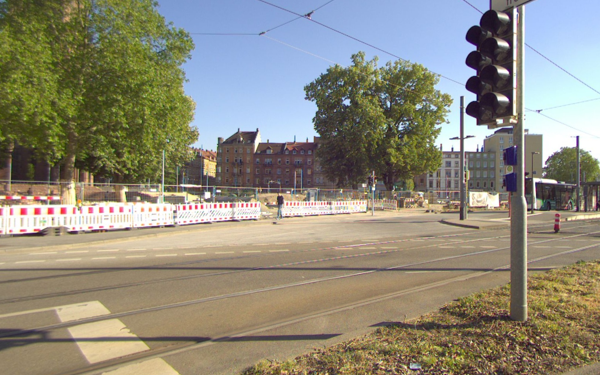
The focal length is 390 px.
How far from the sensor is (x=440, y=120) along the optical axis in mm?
60442

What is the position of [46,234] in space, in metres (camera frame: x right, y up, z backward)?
(-8.85, -1.58, -14.30)

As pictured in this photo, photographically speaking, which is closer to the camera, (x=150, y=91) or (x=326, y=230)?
(x=326, y=230)

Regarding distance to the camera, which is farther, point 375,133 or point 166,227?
point 375,133

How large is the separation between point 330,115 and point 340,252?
45.7 meters

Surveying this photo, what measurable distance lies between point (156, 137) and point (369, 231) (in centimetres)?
2285

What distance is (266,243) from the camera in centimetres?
1119

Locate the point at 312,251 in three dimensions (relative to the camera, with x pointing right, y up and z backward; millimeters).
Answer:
(325, -1529, -9641)

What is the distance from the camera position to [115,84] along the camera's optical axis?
30.6 m

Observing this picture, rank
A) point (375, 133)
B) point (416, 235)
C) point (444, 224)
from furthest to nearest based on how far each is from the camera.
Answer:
point (375, 133) > point (444, 224) > point (416, 235)

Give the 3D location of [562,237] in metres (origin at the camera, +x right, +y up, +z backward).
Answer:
(9.21, -1.68, -12.96)

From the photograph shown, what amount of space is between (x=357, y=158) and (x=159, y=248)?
4321 cm

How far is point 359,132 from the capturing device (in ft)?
161

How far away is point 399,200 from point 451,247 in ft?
124

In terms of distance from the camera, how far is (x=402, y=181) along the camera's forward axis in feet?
208

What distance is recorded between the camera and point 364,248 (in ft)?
33.4

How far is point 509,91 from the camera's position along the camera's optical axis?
368cm

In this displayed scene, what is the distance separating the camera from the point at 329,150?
54.6 meters

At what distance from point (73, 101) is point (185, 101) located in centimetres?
1202

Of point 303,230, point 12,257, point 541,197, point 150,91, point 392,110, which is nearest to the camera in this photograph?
point 12,257

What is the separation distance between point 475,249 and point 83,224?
48.2 feet

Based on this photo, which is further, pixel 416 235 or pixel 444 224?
pixel 444 224

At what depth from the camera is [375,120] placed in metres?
48.2
